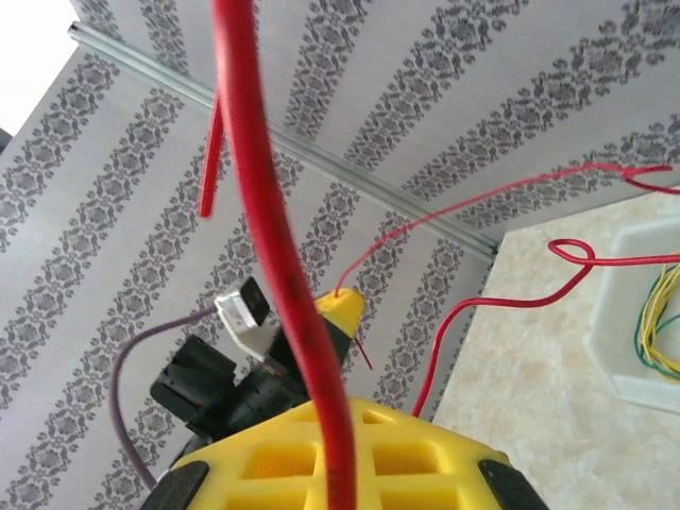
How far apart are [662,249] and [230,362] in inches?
18.61

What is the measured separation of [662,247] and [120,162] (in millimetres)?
866

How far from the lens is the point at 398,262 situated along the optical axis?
2.970 ft

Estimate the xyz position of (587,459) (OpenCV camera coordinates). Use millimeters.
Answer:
(277, 224, 464)

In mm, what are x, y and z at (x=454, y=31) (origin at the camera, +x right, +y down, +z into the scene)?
(125, -251, 457)

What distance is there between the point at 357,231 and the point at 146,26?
53.4 cm

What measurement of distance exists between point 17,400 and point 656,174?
104.8 centimetres

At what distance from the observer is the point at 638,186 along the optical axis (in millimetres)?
550

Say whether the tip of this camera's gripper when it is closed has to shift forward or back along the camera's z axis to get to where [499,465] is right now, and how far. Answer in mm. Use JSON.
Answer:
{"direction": "back", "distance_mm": 31}

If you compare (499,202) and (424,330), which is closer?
(499,202)

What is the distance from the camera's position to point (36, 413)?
2.397ft

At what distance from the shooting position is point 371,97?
63.4 cm

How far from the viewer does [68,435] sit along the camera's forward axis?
29.06 inches

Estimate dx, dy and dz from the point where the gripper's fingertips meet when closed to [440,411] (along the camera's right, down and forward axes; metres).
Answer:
(0.190, 0.255, 0.702)

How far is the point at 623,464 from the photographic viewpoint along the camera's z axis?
423 mm

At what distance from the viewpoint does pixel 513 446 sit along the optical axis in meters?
0.576

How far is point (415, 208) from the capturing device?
35.55 inches

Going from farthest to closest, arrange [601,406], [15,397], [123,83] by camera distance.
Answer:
[123,83]
[15,397]
[601,406]

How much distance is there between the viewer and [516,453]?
1.846ft

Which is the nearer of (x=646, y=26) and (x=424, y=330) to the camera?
(x=646, y=26)

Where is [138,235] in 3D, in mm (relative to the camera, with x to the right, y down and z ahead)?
(-386, -46, 796)

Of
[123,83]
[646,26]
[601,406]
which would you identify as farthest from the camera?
[123,83]

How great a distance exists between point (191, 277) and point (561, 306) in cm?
64.6

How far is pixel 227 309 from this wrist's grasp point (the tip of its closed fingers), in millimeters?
300

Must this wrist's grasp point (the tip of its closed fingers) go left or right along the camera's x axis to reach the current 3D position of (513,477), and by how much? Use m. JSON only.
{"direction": "right", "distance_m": 0.024}

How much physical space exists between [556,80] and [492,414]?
1.577 ft

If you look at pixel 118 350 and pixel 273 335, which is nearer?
pixel 273 335
